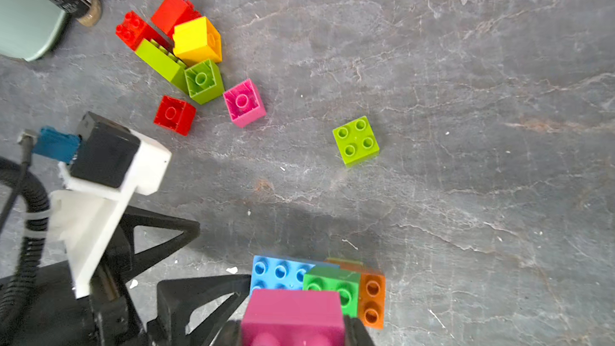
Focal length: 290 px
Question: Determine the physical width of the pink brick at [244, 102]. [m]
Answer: My estimate is 0.035m.

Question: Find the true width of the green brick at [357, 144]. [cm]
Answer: Around 3.2cm, I'd say.

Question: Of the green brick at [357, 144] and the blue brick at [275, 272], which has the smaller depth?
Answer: The blue brick is nearer.

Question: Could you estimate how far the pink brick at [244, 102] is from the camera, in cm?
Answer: I'd estimate 29.1cm.

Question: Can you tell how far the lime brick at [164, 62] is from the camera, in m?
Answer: It's about 0.305m away.

